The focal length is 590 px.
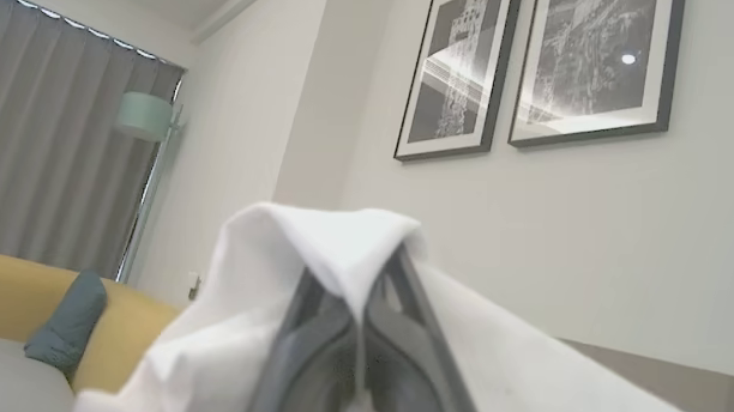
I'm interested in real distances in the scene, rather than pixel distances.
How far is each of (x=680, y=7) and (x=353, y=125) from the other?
1.25 m

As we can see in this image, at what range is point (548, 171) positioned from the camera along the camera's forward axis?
145.5 cm

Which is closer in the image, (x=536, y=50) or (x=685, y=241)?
(x=685, y=241)

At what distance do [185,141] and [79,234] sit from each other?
0.93m

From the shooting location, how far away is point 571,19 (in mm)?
1508

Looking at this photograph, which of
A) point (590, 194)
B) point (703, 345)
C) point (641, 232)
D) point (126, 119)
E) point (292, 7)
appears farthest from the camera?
point (126, 119)

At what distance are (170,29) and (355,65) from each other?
2109 millimetres

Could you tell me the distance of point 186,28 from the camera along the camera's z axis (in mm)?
3870

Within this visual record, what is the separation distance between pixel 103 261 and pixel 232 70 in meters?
1.52

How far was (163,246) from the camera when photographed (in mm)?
3016

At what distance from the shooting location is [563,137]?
1424 millimetres

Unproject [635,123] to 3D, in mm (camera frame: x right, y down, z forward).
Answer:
(575, -177, 1262)

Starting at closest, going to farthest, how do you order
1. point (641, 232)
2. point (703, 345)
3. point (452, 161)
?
point (703, 345) < point (641, 232) < point (452, 161)

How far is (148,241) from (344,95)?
166.8 centimetres

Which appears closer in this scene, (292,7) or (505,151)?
(505,151)

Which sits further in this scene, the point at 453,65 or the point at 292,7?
the point at 292,7

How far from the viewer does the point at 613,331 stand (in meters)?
1.19

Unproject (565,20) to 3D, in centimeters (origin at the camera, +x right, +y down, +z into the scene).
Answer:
(51.8, -48.6, 152.3)

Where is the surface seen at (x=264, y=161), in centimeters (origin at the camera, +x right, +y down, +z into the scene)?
(-39.8, -17.6, 225.6)

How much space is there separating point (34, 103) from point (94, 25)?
615 millimetres

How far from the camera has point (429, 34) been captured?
6.687 feet

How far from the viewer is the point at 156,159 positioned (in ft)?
12.29

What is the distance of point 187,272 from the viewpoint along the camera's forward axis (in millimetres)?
2553
